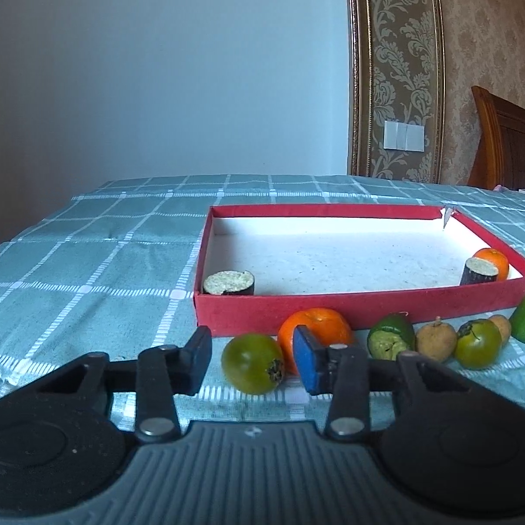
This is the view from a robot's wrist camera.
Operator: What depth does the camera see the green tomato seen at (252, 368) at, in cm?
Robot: Its depth is about 15.5 centimetres.
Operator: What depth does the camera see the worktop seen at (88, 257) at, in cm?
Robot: Its depth is about 32.3 centimetres.
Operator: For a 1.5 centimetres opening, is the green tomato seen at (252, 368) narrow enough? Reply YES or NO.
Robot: NO
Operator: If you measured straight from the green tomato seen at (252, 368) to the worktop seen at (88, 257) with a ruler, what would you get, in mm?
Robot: Close to 251 millimetres.
